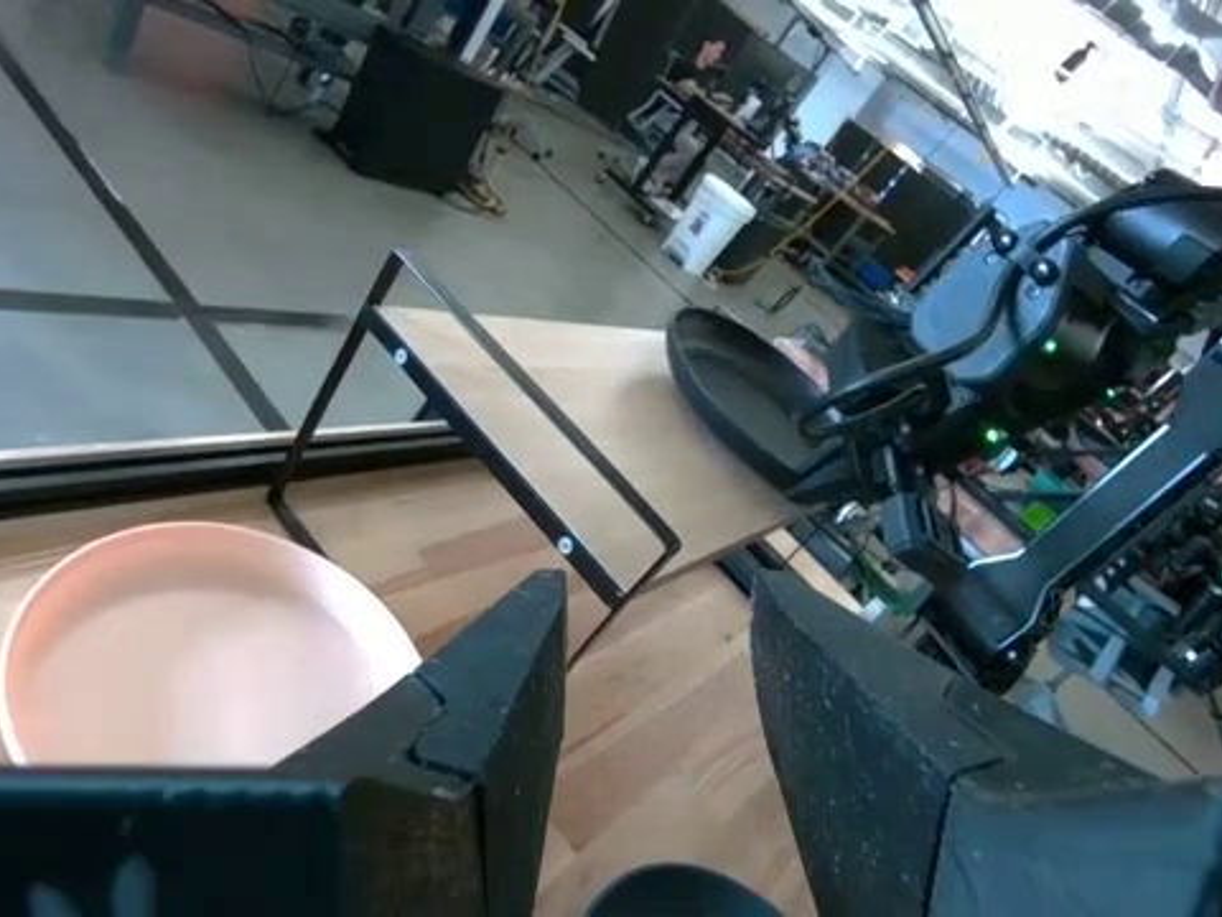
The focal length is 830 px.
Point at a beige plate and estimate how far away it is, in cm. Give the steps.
Pixel: (202, 645)
Edges: (4, 641), (414, 647)
Size in pixels = √((414 − 4)² + (647 − 641)²) = 410 px
True size ≈ 17.9 cm
Distance = focal length × true size ÷ size in pixels = 830 × 17.9 ÷ 410 = 36.2 cm
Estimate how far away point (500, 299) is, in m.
3.44
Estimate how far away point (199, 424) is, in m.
1.80
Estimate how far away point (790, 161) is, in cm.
453.2
